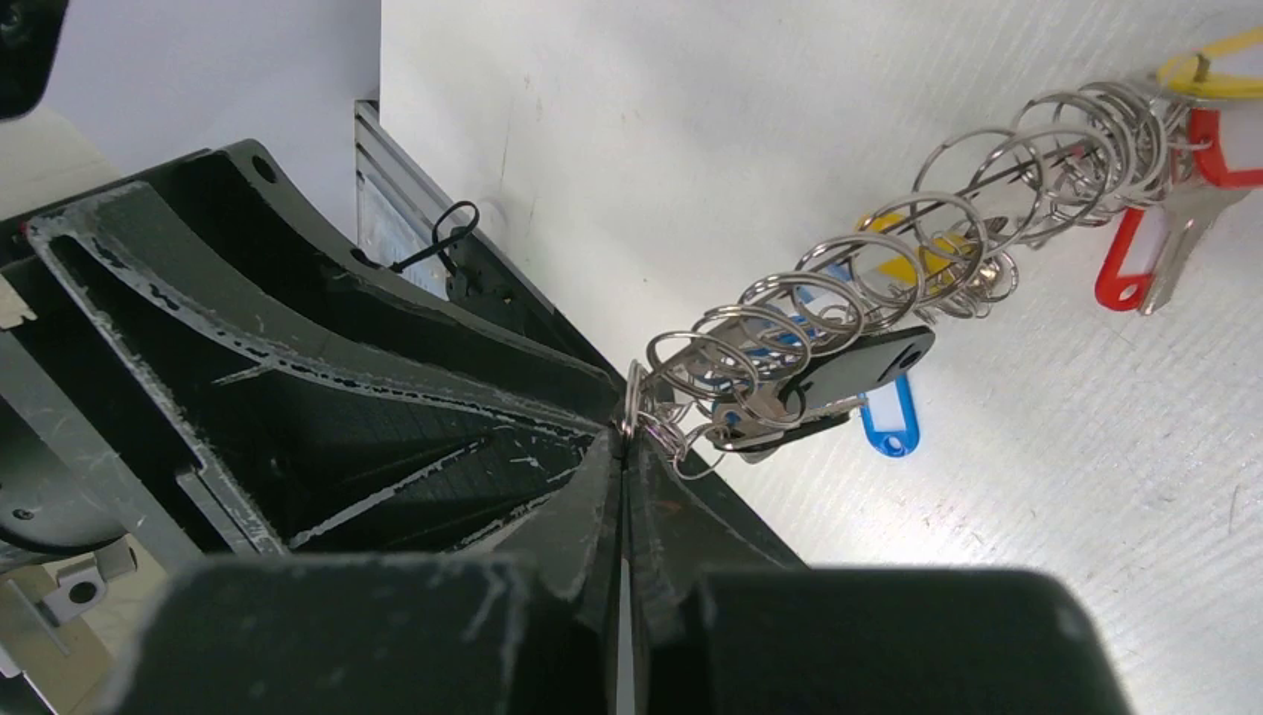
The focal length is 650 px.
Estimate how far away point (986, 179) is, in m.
0.210
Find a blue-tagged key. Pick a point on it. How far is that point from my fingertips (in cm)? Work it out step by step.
Where the fingertips would meet: at (627, 440), depth ≈ 14.9 cm
Blue-tagged key: at (888, 416), depth ≈ 26.5 cm
Ahead = object depth − fingertip depth = 26.5 − 14.9 = 11.6 cm
Right of the fingertips ≈ 10.7 cm
Down from the fingertips ≈ 0.4 cm
Distance = √(ahead² + right² + down²) = √(11.6² + 10.7² + 0.4²) = 15.8 cm
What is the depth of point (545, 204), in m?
0.415
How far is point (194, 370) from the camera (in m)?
0.124
